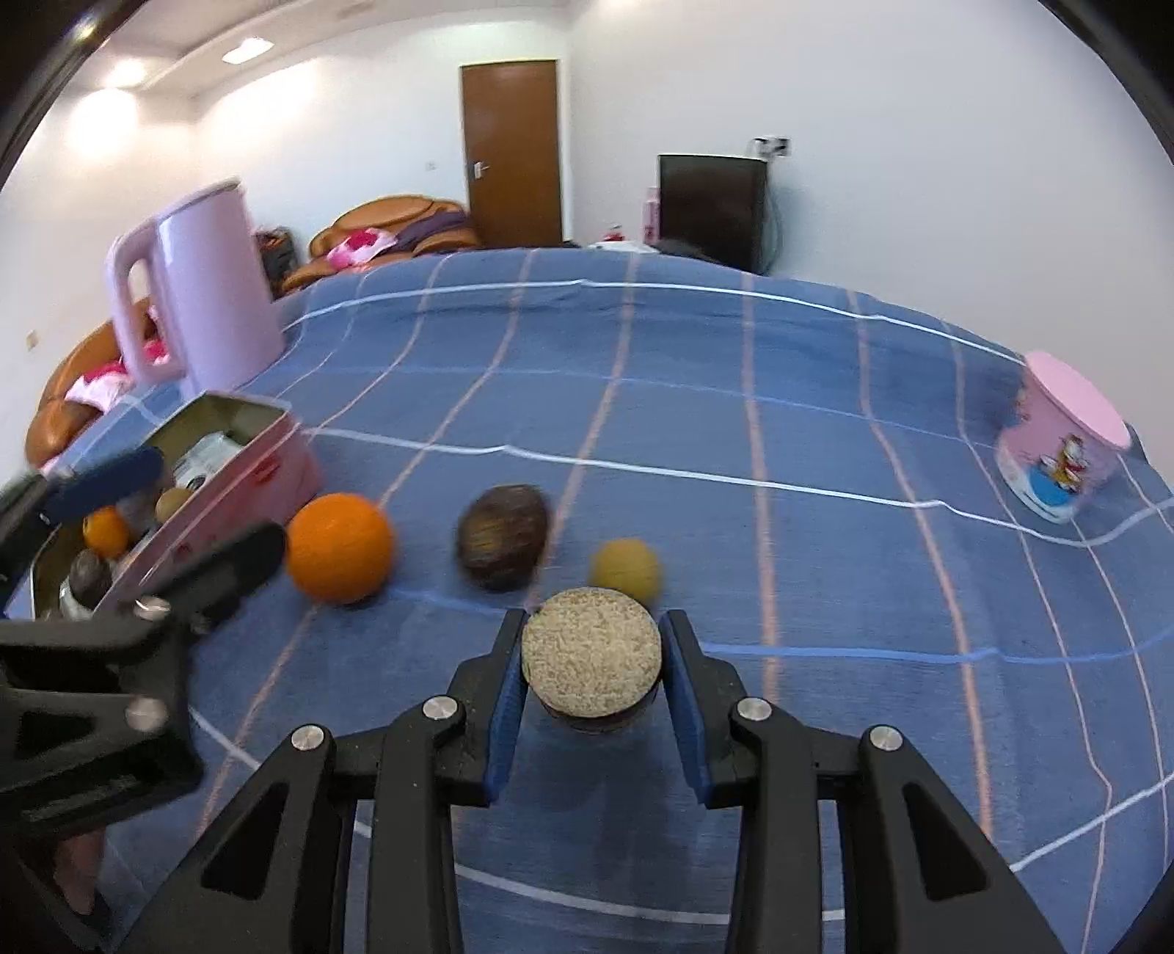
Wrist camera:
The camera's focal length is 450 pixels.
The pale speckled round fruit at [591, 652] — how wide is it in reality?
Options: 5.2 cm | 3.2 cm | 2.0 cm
3.2 cm

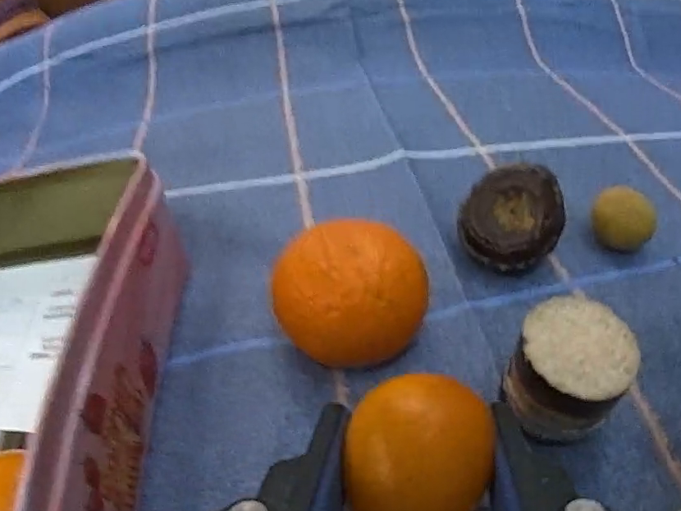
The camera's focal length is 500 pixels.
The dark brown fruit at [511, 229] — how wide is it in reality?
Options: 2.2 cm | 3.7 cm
3.7 cm

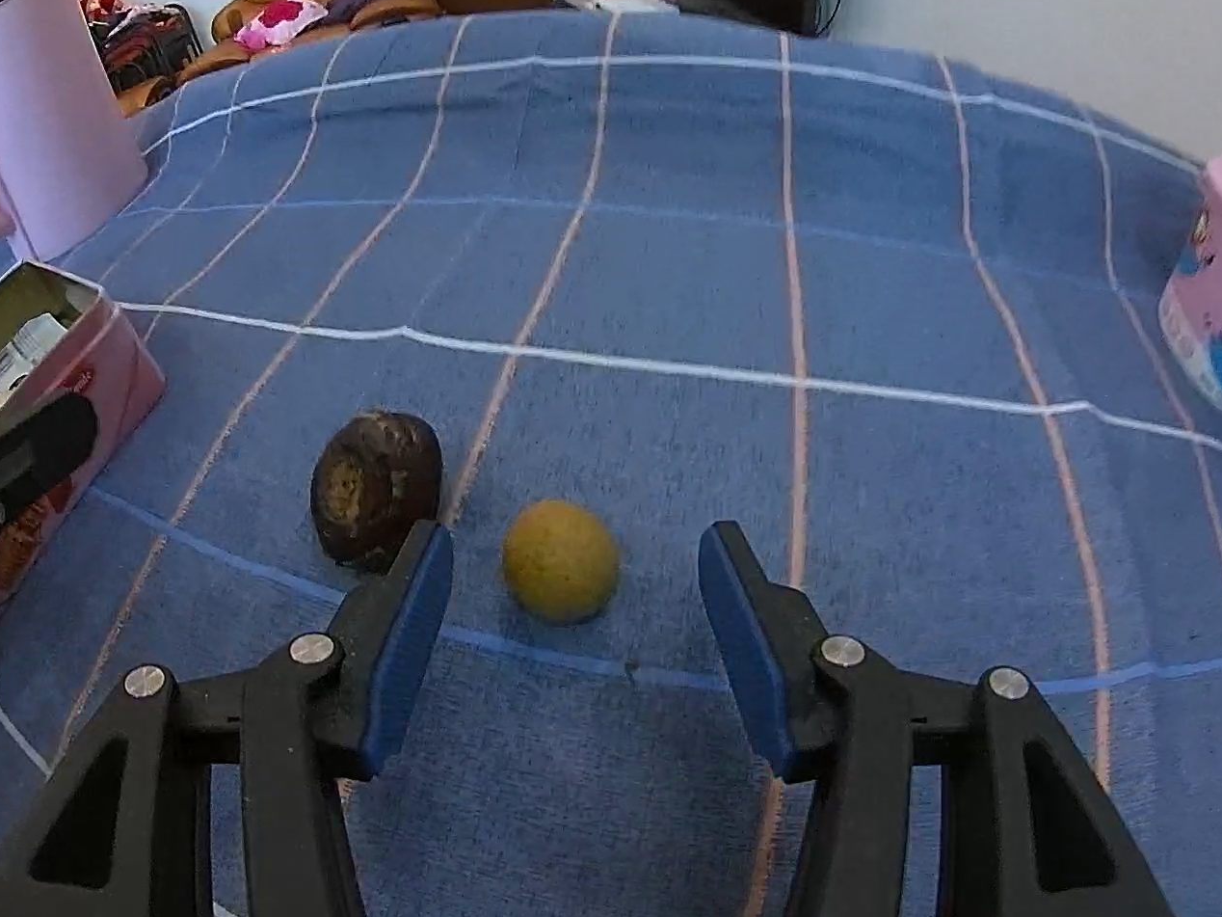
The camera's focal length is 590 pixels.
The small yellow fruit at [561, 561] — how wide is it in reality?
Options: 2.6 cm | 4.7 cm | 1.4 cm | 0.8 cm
2.6 cm

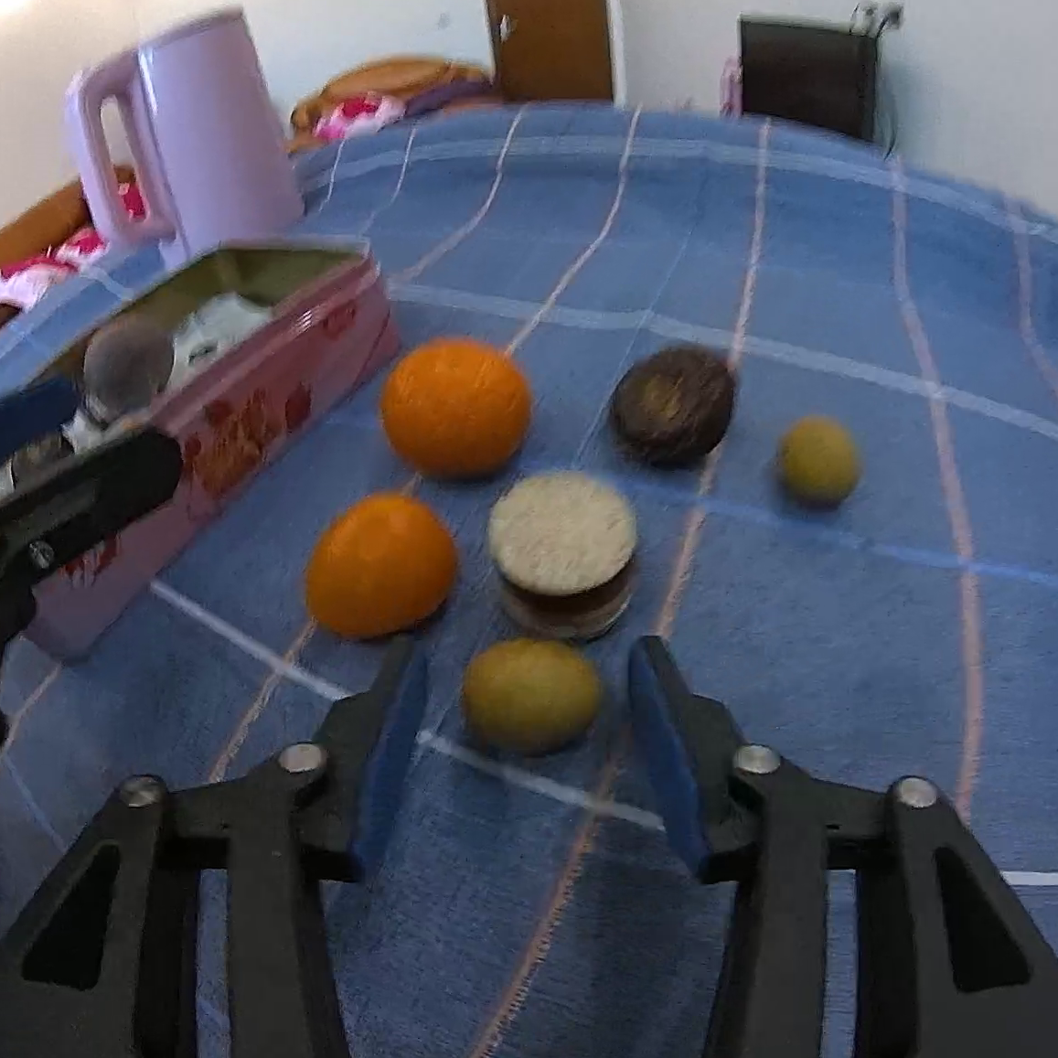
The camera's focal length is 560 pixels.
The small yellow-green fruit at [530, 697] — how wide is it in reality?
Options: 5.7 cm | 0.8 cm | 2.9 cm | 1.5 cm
2.9 cm

